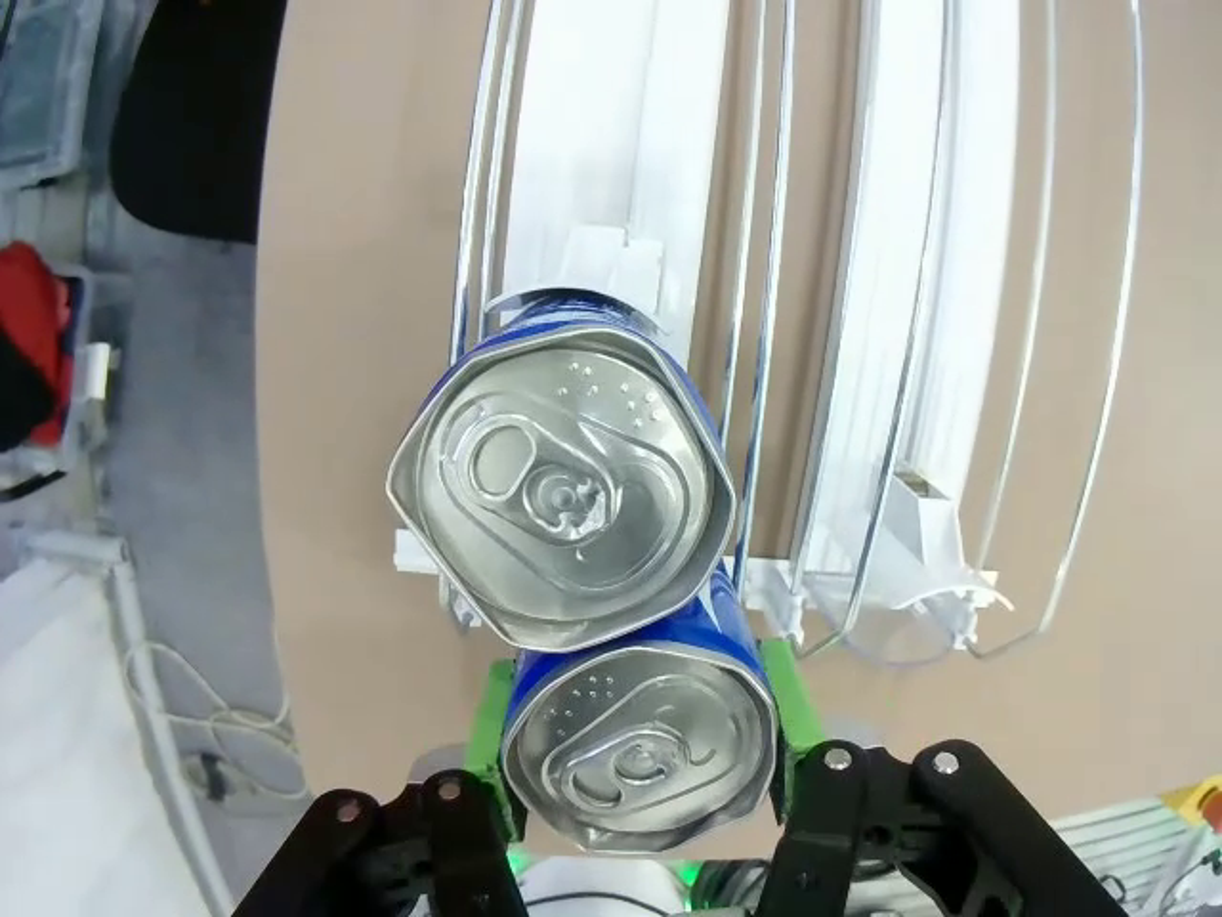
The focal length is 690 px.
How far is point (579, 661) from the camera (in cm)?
11.0
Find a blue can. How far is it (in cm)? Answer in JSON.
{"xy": [642, 768], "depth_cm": 11.4}
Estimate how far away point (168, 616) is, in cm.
125.2
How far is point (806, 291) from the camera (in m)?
0.231
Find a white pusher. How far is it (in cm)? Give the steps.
Location: (615, 258)
Opposite edges: (566, 248), (660, 281)
Apparent size = √((660 - 566)² + (281 - 248)²) = 100 px
Actual size ≈ 3.2 cm
Depth = focal length · actual size / apparent size = 690 · 3.2 / 100 = 22.1 cm
